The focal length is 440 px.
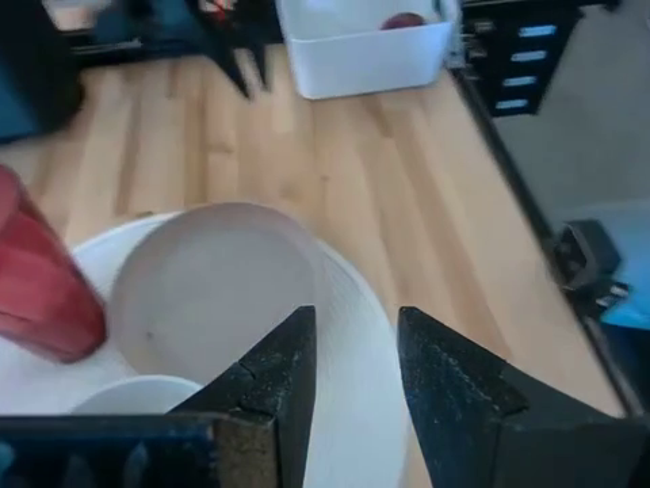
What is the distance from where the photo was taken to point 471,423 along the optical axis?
66 mm

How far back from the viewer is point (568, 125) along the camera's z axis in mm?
1662

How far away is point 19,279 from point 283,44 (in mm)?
492

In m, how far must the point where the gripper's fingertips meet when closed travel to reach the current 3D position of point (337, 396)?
0.244

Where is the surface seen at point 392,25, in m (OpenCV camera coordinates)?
(0.083, -0.272, 0.547)

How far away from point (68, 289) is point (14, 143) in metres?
0.327

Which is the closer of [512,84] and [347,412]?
[347,412]

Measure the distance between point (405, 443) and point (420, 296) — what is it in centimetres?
12.4

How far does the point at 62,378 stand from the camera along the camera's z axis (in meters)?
0.348

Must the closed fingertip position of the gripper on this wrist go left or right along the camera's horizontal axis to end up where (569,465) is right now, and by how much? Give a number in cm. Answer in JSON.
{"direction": "right", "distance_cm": 1.7}

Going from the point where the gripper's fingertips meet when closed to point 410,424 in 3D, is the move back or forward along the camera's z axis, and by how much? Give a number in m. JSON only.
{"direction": "forward", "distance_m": 0.210}

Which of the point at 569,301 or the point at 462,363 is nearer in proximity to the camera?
the point at 462,363

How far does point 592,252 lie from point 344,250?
0.203 m

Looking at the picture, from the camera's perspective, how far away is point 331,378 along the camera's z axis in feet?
1.123

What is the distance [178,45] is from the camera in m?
0.608

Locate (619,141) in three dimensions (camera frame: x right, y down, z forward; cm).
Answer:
(107.5, -37.3, 160.7)

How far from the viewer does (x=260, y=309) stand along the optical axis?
38.0cm

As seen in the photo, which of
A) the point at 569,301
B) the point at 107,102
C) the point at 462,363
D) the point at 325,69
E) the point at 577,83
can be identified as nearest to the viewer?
the point at 462,363

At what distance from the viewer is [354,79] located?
530mm

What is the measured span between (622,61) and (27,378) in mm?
2336

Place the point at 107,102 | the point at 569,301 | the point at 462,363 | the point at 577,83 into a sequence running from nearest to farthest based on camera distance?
the point at 462,363
the point at 569,301
the point at 107,102
the point at 577,83

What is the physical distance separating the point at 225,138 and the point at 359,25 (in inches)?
10.23

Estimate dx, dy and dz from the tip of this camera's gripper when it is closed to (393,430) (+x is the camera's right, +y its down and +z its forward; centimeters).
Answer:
(4.1, 11.5, 20.7)

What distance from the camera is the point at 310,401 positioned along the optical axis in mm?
92

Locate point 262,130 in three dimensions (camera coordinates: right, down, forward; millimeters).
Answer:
(-75, -133, 517)

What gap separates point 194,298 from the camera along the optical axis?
387 millimetres

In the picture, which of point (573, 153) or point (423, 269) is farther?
point (573, 153)
